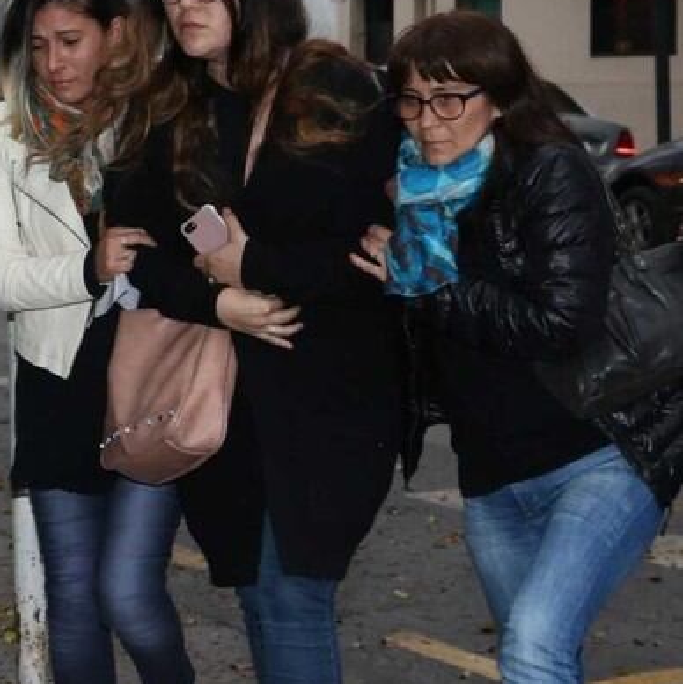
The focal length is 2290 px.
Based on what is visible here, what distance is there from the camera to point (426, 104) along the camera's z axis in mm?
3987

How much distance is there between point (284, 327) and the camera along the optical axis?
3.99m

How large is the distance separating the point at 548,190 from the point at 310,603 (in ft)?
2.84

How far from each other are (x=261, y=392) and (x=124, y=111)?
24.4 inches

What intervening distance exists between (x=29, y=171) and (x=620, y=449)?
4.15 feet

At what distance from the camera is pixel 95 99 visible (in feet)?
14.2

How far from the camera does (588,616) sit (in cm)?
411

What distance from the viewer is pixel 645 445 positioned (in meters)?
4.10

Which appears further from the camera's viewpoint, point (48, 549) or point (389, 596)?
point (389, 596)

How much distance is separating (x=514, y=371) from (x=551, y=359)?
10 cm

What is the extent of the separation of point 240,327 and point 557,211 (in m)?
0.59

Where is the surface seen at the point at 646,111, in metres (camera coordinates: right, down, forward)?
(3.52, -2.65, 26.22)

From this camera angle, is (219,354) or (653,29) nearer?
(219,354)

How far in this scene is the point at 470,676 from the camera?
6496mm

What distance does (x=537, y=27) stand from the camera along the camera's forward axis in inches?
1100

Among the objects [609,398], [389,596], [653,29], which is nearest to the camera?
[609,398]

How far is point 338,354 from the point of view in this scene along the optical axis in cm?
407

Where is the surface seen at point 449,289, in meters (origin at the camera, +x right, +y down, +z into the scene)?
(0.19, -0.09, 3.93)

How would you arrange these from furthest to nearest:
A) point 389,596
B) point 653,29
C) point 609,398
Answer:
point 653,29 > point 389,596 > point 609,398

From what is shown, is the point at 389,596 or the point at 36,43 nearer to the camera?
the point at 36,43

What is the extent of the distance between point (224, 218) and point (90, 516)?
0.73 metres

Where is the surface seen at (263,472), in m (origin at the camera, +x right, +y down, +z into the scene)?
(-0.14, 0.23, 4.13)

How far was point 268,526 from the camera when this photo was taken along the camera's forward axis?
13.6 ft
